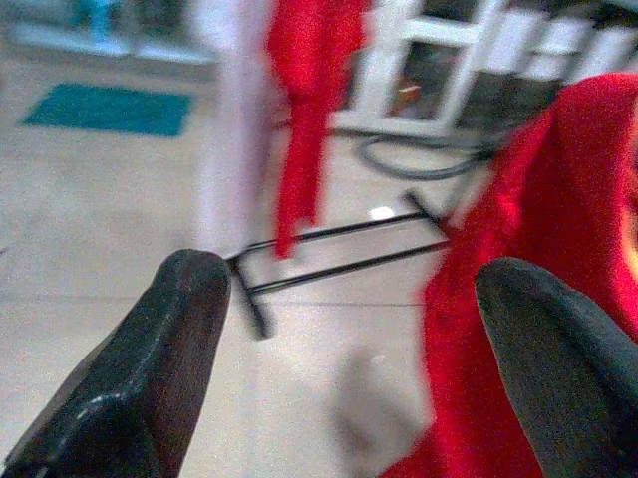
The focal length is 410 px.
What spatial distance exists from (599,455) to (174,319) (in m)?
0.071

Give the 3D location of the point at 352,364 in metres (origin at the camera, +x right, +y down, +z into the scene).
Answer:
(0.065, 0.255, 0.837)

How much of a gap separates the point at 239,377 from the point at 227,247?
25.3 centimetres

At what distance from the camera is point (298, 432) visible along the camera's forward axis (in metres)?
0.730

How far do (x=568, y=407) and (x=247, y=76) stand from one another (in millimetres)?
555

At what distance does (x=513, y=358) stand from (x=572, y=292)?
0.019m

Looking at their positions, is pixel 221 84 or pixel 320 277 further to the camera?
pixel 320 277

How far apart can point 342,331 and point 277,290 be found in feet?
0.571

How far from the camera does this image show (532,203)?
11.54 inches

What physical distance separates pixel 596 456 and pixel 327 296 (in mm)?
887

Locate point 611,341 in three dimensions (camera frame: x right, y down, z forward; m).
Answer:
(0.047, 0.016, 0.065)

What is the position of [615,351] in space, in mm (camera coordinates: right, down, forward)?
(46, 17, 63)

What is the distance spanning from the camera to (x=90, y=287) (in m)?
0.859

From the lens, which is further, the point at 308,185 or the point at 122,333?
the point at 308,185

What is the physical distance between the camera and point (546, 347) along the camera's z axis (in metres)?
0.075

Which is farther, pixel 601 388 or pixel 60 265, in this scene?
pixel 60 265

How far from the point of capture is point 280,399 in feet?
2.512

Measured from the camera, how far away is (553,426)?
0.072 meters

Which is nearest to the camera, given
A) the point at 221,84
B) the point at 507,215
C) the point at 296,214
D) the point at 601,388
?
the point at 601,388

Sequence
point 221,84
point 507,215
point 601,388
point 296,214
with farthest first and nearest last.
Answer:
point 296,214
point 221,84
point 507,215
point 601,388

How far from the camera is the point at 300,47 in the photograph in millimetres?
528

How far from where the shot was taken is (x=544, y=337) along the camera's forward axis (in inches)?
2.98

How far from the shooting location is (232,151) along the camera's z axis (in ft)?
1.996
